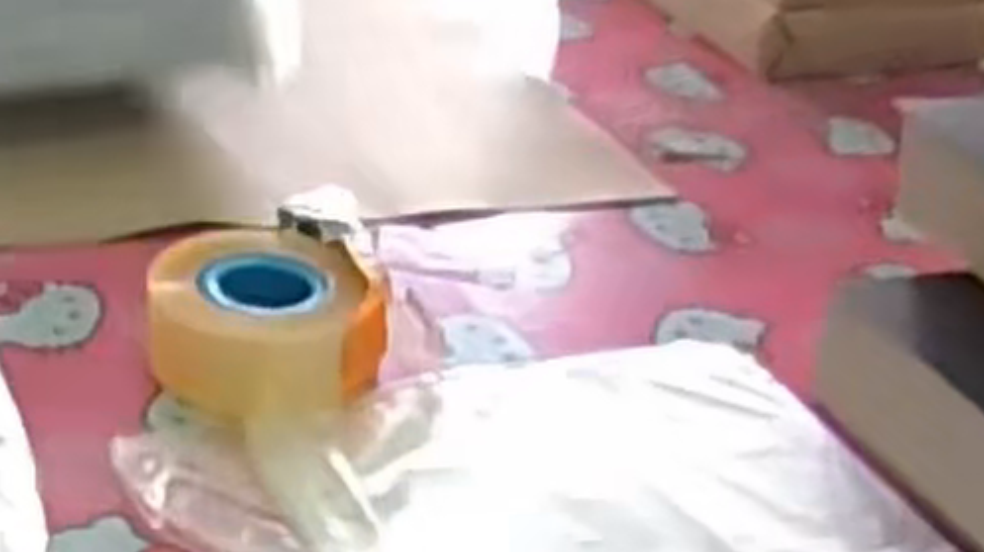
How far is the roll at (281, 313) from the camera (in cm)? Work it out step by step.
Edge pixels: (145, 325), (388, 325)
Physical span: about 13.9 cm
Apparent span = 388 - 145 = 243 px
Focal length: about 1580 px
Depth = focal length * physical span / apparent span = 1580 * 13.9 / 243 = 90.4 cm
